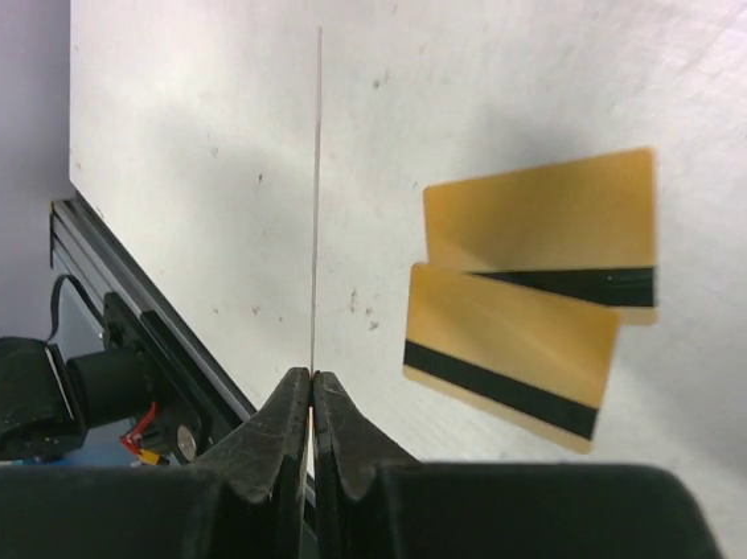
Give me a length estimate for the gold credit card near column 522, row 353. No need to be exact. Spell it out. Eighty-four millimetres
